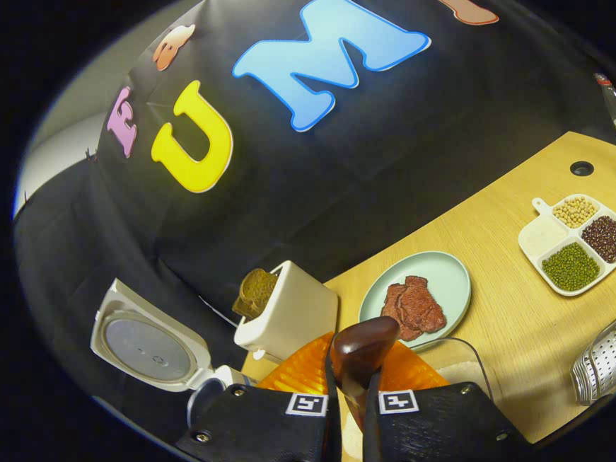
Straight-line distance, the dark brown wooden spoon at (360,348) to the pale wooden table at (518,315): 24.9 cm.
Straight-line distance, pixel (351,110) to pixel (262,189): 27.5 cm.
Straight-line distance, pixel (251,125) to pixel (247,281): 36.2 cm.
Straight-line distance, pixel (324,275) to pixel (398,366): 50.9 cm.
